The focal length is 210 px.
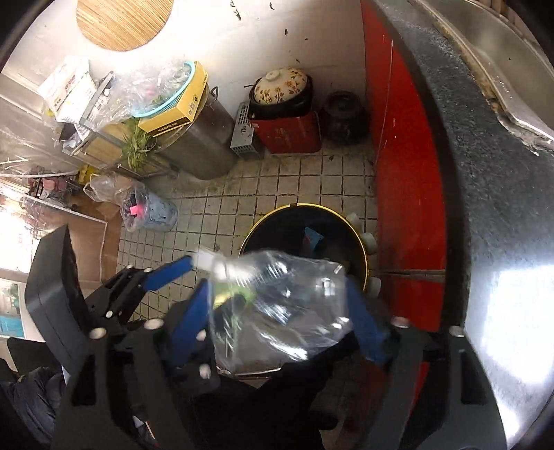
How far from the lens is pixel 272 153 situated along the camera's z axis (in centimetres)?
93.5

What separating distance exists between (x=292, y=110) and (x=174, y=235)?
84.7 centimetres

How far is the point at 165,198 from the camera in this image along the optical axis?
114.0cm

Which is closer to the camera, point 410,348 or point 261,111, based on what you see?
point 410,348

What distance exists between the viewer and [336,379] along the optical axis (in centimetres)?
63.1

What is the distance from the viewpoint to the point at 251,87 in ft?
2.719

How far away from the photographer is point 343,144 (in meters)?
0.808

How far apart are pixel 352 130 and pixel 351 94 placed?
17.4 centimetres

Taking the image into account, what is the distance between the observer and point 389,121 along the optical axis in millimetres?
460

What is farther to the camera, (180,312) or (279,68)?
(279,68)

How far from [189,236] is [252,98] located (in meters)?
0.719

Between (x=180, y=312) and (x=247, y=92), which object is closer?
(x=180, y=312)

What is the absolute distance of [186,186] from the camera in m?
1.107

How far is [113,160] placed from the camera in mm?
766

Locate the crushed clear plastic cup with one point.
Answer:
(287, 308)

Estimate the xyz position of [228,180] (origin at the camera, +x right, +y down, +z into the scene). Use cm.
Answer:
(-24.6, -23.1, 100.6)

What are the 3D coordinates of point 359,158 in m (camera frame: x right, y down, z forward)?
(0.325, -0.275, 0.774)

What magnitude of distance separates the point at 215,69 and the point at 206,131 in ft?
0.996
